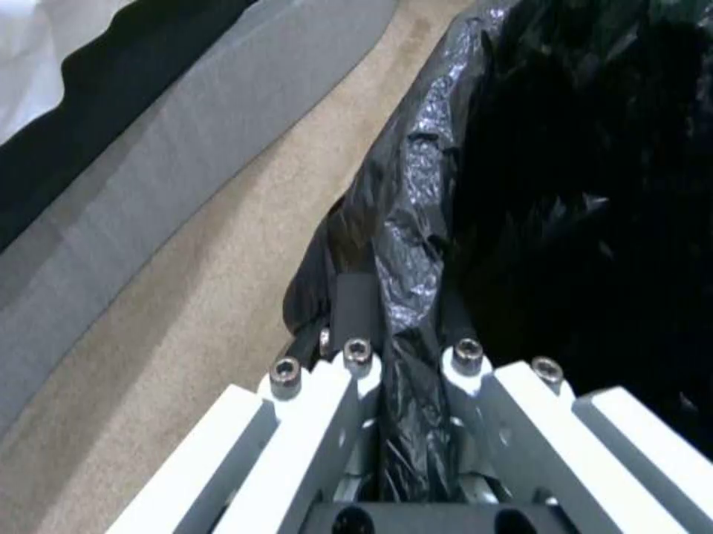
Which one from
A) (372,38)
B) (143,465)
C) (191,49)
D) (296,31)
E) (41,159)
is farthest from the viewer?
(372,38)

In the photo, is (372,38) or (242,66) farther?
(372,38)

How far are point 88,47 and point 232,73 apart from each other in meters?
0.234

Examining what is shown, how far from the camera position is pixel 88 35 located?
336mm

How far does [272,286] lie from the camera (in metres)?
0.556

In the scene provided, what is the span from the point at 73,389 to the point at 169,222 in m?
0.216

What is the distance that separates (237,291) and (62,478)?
262 millimetres

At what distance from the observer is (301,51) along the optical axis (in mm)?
673

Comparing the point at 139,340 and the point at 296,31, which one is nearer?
the point at 139,340

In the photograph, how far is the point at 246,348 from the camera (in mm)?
506

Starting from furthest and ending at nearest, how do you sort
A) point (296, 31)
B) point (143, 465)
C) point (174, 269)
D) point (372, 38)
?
point (372, 38)
point (296, 31)
point (174, 269)
point (143, 465)

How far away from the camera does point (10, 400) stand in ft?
1.423

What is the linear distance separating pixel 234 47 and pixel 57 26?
0.929ft

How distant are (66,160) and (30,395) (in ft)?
0.824

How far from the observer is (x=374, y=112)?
30.10 inches

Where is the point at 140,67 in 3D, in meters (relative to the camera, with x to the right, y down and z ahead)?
(-0.256, -0.175, 0.423)

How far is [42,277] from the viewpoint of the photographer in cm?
42.0

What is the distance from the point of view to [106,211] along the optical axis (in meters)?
0.468

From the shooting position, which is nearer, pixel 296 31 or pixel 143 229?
pixel 143 229

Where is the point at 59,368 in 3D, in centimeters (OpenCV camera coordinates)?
(-40.0, 10.5, 47.9)

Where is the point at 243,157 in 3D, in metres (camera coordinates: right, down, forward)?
(-0.207, -0.147, 0.658)

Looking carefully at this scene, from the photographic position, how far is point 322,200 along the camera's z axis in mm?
641

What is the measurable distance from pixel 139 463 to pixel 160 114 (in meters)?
0.338
